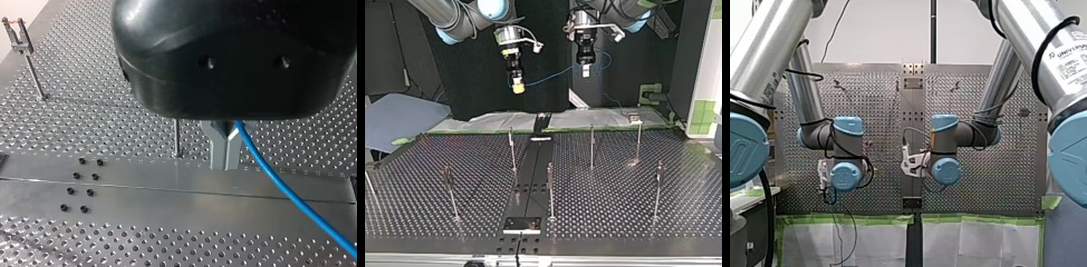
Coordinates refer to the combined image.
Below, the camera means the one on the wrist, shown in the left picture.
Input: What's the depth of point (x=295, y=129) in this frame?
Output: Approx. 62.8 cm.
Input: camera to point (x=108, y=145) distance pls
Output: Approx. 60.9 cm.
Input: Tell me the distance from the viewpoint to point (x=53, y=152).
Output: Approx. 59.9 cm.
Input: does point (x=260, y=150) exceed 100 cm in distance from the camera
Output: No.
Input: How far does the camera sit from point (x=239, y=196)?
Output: Approx. 53.0 cm.
